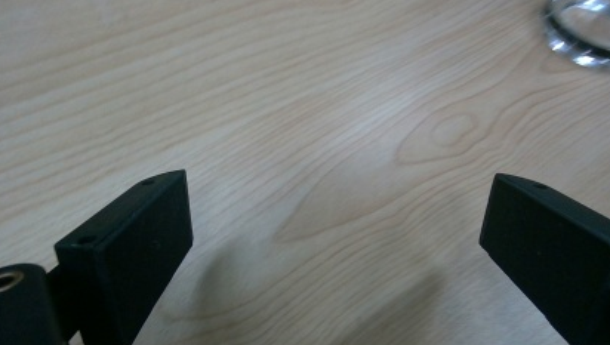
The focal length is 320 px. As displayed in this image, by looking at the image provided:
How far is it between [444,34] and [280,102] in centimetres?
9.7

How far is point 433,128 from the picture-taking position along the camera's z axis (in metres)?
0.138

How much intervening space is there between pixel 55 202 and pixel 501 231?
0.147 metres

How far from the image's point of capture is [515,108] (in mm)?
145

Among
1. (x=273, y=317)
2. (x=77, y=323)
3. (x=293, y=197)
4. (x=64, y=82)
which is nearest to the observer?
(x=77, y=323)

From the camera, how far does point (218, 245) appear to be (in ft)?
0.362

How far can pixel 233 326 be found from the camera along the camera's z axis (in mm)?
98

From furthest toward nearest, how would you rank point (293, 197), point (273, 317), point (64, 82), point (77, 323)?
1. point (64, 82)
2. point (293, 197)
3. point (273, 317)
4. point (77, 323)

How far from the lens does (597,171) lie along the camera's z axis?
13.0cm

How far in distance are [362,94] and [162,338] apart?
121 millimetres

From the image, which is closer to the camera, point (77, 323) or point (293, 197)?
point (77, 323)

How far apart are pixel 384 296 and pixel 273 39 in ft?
0.423

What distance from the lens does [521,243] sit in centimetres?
7.9

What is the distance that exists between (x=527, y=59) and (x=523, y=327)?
130 millimetres

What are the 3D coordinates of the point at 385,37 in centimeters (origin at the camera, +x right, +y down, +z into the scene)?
(4.2, -6.9, 16.5)

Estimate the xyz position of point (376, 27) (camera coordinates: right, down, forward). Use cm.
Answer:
(3.8, -7.6, 16.9)

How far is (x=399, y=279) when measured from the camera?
0.107 metres

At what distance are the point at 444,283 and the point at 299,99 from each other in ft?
0.303

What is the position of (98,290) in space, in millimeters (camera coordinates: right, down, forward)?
(-39, 22, 60)

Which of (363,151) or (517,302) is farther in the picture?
(363,151)

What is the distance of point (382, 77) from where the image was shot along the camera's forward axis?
0.151 m

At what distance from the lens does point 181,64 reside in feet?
0.497

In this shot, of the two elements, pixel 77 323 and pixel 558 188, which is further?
pixel 558 188
